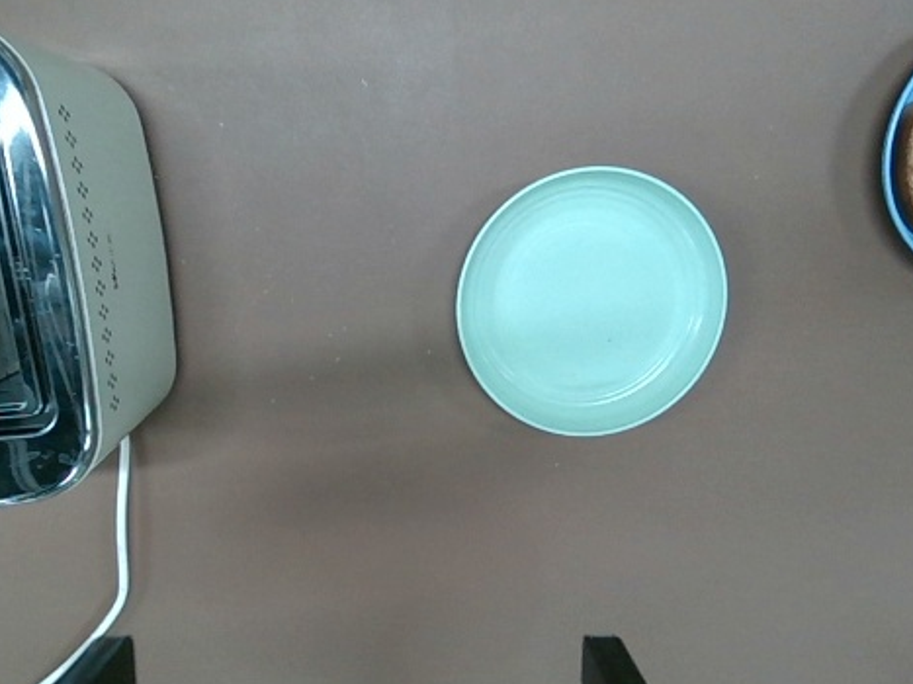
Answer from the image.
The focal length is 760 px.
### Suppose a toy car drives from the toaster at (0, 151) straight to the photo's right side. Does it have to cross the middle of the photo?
Yes

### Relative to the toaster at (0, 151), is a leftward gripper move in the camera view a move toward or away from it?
Toward

